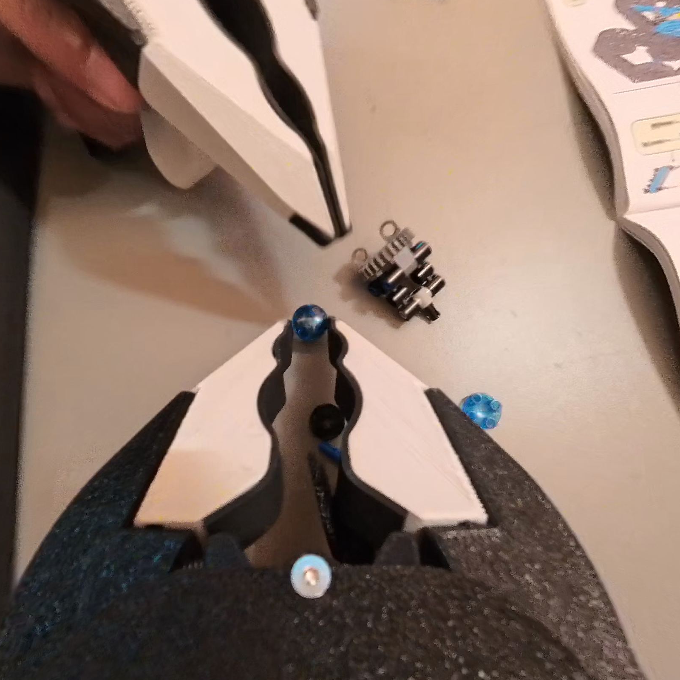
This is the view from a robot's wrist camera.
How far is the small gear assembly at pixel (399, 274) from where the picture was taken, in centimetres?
Approximately 14.5 centimetres.
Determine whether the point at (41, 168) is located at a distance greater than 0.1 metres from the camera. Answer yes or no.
Yes.
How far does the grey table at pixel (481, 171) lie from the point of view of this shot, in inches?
It's roughly 7.2 inches from the lens.
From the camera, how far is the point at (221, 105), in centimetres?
That's 8.8 centimetres.
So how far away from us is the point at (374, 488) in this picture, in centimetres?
That's 6.8 centimetres.
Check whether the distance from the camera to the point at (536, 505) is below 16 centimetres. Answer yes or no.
Yes.
